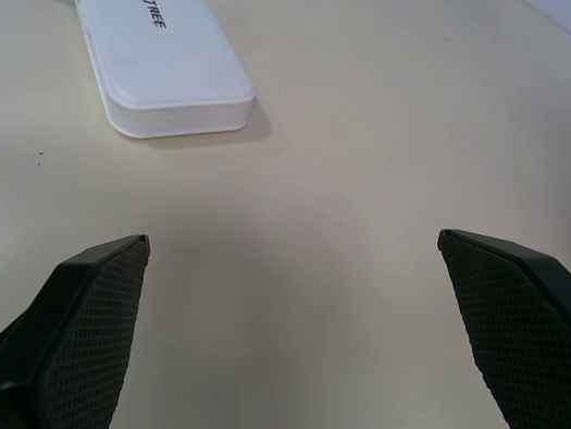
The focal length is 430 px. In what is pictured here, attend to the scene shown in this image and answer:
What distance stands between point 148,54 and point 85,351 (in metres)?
0.18

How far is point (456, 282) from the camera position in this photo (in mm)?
98

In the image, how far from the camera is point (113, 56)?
200mm

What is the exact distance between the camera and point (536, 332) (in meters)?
0.07

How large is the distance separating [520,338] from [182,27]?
0.706 ft

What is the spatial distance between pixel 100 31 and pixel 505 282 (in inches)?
8.28

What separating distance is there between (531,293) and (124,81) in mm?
181

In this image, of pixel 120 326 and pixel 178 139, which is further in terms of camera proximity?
pixel 178 139

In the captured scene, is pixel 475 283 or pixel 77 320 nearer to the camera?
pixel 77 320

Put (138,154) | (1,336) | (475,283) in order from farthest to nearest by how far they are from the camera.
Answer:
(138,154) > (475,283) > (1,336)

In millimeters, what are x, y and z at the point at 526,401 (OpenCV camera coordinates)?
(40, 31, 72)

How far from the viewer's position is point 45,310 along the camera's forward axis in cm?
6.3

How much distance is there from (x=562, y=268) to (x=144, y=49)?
19.9 centimetres

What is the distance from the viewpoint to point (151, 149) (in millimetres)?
204

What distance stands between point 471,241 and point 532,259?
0.66 inches

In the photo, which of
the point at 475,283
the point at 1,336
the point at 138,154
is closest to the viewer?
the point at 1,336

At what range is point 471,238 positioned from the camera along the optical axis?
92mm

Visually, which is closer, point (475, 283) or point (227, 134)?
point (475, 283)

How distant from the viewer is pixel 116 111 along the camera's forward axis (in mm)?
191

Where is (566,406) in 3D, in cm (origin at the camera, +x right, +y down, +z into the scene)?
(4.1, 2.8, 6.4)

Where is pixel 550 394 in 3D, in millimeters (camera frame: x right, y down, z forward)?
(40, 27, 67)

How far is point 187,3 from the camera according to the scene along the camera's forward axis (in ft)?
0.78

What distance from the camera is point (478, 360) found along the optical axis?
3.49 inches
